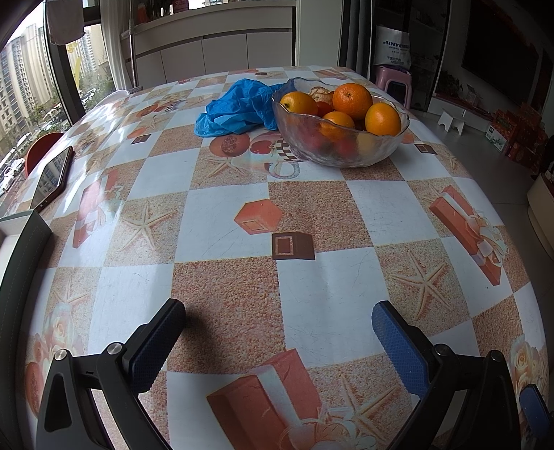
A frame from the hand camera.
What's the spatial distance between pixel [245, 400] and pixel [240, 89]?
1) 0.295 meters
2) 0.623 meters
1

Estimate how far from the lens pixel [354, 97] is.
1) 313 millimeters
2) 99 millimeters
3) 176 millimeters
3

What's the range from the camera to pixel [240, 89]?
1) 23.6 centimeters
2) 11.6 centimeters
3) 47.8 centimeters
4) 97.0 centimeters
1

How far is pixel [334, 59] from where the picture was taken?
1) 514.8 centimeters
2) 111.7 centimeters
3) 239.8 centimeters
2

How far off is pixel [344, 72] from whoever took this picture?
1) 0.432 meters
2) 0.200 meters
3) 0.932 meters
1

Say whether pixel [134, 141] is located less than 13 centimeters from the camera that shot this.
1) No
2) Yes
1

